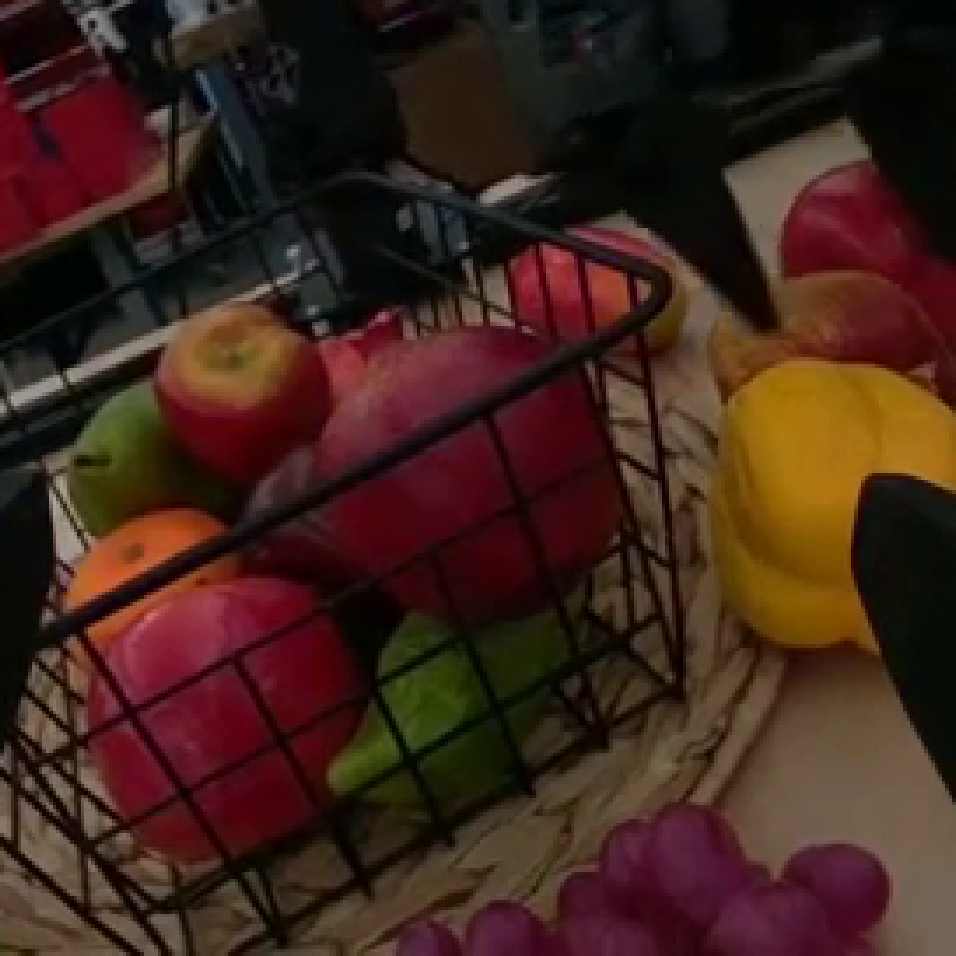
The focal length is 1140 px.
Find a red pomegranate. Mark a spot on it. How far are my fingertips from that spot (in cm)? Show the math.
Where the fingertips would meet: pixel (482, 536), depth ≈ 11.0 cm
Red pomegranate: pixel (215, 656), depth ≈ 30.1 cm
Ahead = object depth − fingertip depth = 30.1 − 11.0 = 19.1 cm
Right of the fingertips ≈ -5.3 cm
Down from the fingertips ≈ 6.6 cm
Total distance = √(ahead² + right² + down²) = √(19.1² + (-5.3)² + 6.6²) = 20.9 cm
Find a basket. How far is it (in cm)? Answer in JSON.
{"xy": [316, 887], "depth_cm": 31.5}
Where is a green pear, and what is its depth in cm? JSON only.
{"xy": [131, 478], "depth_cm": 43.6}
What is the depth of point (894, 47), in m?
0.390
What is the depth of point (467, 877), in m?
0.298
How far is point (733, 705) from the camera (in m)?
0.318
